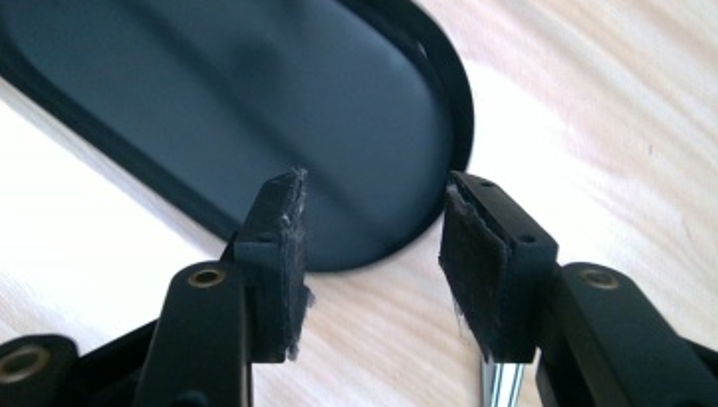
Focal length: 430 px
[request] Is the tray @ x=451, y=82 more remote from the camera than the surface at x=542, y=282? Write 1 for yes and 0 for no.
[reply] 1
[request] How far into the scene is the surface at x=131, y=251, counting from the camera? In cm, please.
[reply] 22.1
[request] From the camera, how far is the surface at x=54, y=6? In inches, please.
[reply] 8.7
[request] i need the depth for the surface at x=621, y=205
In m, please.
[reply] 0.260
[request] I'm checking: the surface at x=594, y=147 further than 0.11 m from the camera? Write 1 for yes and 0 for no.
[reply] 1
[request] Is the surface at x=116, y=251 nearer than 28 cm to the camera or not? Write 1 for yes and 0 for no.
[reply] 1
